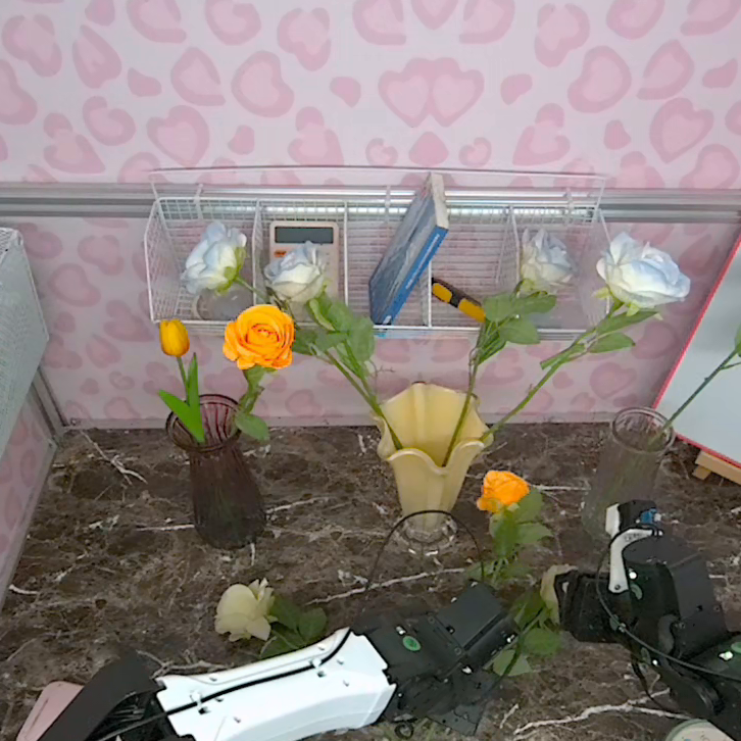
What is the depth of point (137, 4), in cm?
82.3
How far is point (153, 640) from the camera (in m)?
0.991
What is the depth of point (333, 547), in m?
1.084
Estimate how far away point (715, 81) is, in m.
0.881
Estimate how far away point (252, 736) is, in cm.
50.1
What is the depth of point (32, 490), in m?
1.211
